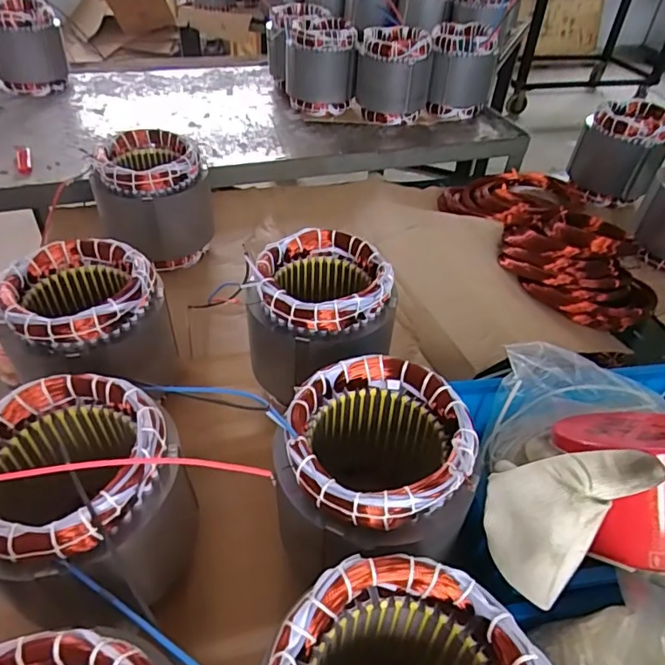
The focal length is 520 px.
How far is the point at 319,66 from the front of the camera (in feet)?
3.880

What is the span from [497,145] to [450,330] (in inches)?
26.73

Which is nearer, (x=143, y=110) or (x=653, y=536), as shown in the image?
(x=653, y=536)

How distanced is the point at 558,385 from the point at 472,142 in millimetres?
788

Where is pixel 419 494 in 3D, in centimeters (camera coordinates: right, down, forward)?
(5.7, 10.5, 33.8)

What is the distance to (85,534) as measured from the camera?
324 mm

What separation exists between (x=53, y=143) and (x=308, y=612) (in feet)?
3.504

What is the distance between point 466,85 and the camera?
1258 mm

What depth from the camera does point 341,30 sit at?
1.157 metres

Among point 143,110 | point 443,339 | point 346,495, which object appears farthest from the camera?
point 143,110

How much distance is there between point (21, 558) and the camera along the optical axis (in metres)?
0.319

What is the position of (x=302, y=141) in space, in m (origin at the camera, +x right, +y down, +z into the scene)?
(-0.066, -0.418, 1.136)

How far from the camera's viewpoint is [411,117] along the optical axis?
1.192 meters

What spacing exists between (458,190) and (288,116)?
1.499 feet

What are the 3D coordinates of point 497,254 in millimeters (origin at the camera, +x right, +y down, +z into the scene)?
(256, -121, 805)

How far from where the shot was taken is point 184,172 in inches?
27.70

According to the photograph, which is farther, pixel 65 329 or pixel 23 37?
pixel 23 37

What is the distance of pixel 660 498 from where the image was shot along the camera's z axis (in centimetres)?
36.5

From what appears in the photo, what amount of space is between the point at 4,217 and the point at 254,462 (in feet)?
2.164

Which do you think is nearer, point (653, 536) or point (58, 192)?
point (653, 536)

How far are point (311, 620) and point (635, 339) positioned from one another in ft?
2.242

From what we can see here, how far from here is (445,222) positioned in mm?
860

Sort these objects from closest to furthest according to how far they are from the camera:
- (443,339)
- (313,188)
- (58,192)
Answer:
1. (443,339)
2. (58,192)
3. (313,188)
